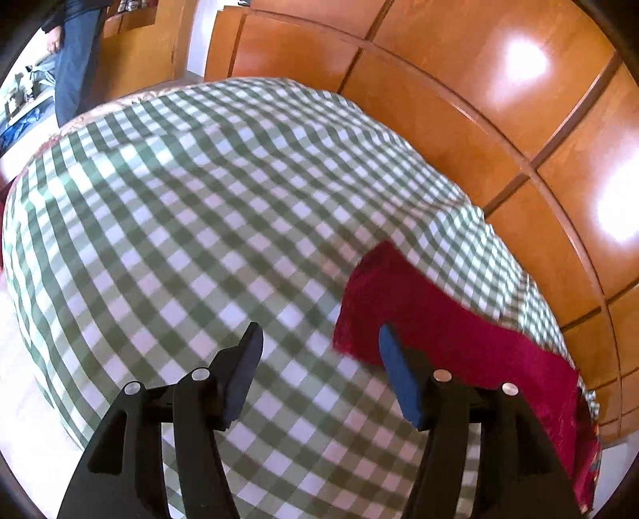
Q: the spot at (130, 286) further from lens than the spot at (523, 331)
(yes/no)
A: no
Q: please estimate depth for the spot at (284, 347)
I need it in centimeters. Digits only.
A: 15.2
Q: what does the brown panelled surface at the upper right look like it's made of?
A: It looks like polished, varnished wood.
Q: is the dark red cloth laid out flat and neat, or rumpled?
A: rumpled
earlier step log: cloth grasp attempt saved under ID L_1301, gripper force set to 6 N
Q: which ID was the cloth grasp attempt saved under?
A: The grasp attempt was saved under ID L_1301.
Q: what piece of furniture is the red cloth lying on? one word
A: bed
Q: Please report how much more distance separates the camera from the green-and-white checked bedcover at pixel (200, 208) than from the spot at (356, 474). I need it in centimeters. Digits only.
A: 5.6
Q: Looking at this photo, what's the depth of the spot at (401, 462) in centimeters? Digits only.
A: 13.4
